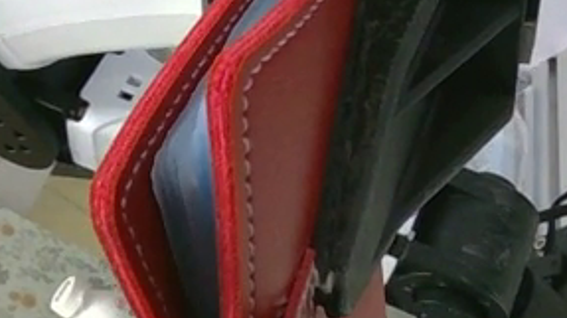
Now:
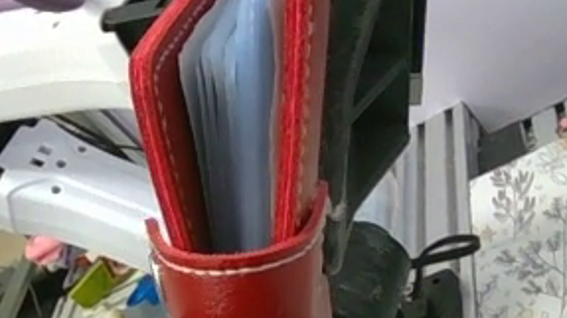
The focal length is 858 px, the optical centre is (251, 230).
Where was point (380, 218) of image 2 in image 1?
[507, 167]
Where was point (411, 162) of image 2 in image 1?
[541, 102]
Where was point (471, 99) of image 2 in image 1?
out of view
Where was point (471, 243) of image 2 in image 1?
out of view
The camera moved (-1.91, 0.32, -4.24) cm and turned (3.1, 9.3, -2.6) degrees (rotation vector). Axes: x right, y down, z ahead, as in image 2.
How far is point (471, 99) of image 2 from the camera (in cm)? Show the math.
Match in image 1: out of view, so can't triangulate
Depth by eye ≈ 78.5 cm
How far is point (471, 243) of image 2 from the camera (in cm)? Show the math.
Match in image 1: out of view, so can't triangulate
Depth by eye ≈ 57.7 cm
